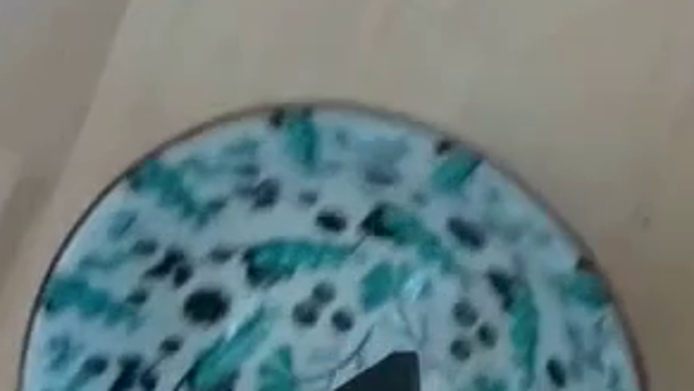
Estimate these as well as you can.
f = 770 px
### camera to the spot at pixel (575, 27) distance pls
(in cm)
16.9 centimetres.

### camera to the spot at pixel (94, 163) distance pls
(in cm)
20.9 centimetres.

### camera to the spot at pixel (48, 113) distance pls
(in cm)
21.4 centimetres.

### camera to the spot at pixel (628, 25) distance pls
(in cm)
16.5 centimetres.

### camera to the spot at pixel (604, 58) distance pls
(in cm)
16.6 centimetres.

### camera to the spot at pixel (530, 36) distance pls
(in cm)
17.2 centimetres.

